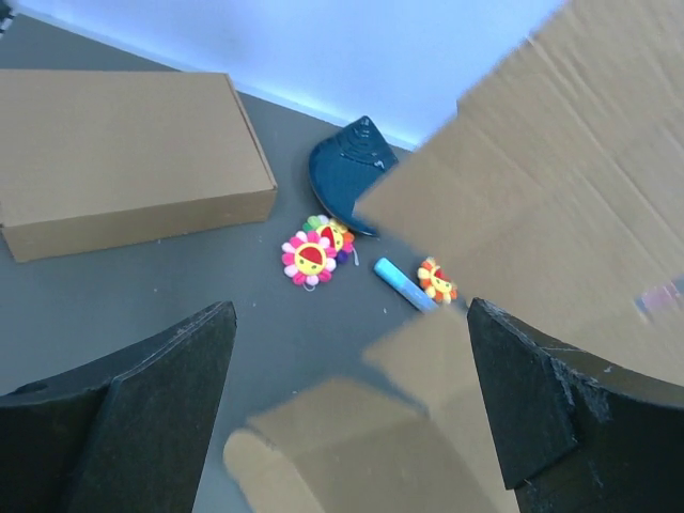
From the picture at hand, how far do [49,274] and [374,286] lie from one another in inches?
14.18

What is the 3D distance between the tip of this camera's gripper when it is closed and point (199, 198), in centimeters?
33.8

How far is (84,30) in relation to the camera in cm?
56.3

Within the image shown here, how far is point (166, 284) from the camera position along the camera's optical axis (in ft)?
1.460

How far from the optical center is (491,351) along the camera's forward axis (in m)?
0.126

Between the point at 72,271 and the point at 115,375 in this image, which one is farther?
the point at 72,271

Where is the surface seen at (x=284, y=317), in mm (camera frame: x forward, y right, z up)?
(482, -72, -70)

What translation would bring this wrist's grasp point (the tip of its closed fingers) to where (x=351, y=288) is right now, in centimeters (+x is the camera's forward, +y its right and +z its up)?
(38.7, 0.4, -2.0)

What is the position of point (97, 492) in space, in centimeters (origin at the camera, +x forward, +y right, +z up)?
(7.3, -4.4, -4.1)

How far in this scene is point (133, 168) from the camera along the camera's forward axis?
42.3cm

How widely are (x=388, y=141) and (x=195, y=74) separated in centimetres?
31.9

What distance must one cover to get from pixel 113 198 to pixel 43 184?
0.059m

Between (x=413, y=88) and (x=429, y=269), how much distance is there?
28.4 cm

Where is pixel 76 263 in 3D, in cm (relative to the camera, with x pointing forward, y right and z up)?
(41.8, -27.4, -0.6)

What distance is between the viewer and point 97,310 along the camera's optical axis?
408 mm

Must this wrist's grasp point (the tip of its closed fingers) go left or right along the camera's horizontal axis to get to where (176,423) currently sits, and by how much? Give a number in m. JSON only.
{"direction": "left", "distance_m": 0.043}

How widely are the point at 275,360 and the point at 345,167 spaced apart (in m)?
0.297

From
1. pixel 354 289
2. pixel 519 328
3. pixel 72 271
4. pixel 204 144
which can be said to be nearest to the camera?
pixel 519 328

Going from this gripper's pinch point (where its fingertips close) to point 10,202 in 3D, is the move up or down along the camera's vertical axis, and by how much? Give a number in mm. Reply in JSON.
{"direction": "up", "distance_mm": 67}

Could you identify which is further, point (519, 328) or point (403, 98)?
point (403, 98)

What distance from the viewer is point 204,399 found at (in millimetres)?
120

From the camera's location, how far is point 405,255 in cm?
59.9

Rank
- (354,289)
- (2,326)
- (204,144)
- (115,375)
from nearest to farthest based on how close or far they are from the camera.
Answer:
1. (115,375)
2. (2,326)
3. (204,144)
4. (354,289)

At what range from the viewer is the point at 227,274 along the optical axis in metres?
0.478

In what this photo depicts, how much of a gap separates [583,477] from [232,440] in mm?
371

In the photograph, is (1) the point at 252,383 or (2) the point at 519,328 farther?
(1) the point at 252,383

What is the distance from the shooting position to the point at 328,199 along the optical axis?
0.562 metres
